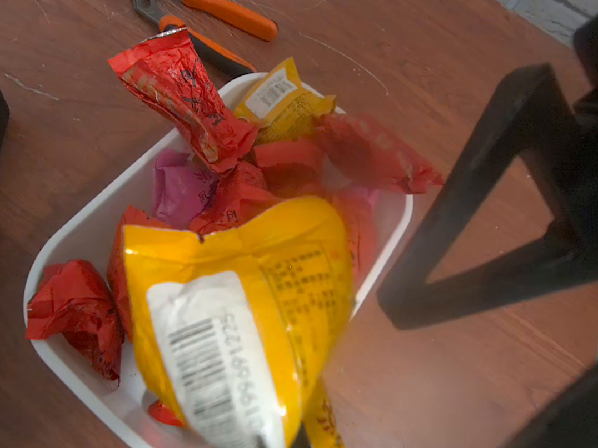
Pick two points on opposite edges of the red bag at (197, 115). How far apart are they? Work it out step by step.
Actual span ≈ 9.4 cm
Endpoints: (144, 41), (234, 165)
Apparent span = √((234 - 144)² + (165 - 41)²) = 153 px
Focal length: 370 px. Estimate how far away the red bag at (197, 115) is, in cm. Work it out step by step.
Distance from the camera = focal length · actual span / apparent span = 370 · 9.4 / 153 = 22.7 cm
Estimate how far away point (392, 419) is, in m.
0.268
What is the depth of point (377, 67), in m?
0.404
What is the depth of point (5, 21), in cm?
35.7
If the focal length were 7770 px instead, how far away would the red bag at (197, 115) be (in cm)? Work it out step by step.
Distance from the camera = focal length · actual span / apparent span = 7770 · 9.4 / 153 = 477.4 cm
